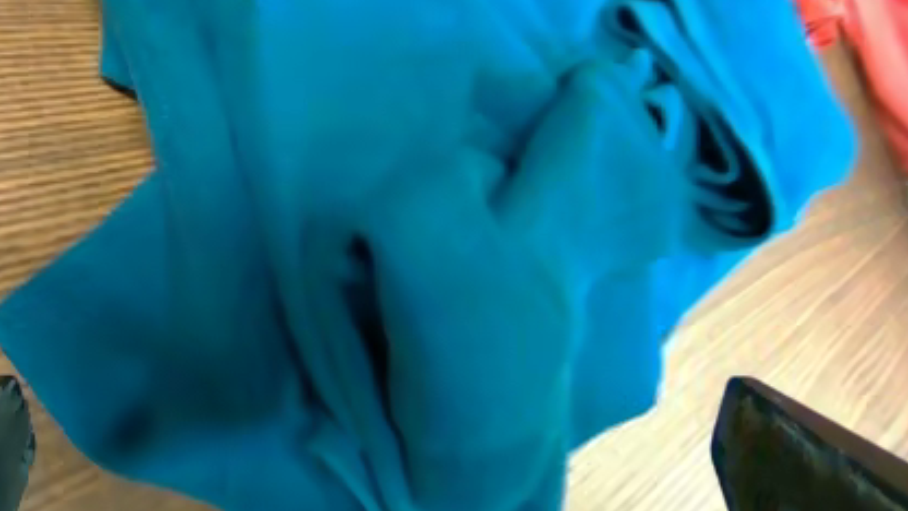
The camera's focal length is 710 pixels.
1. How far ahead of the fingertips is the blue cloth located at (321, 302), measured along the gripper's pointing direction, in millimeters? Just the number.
77
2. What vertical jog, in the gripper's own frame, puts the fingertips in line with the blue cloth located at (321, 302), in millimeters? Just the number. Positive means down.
41
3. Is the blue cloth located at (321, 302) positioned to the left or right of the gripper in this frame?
left
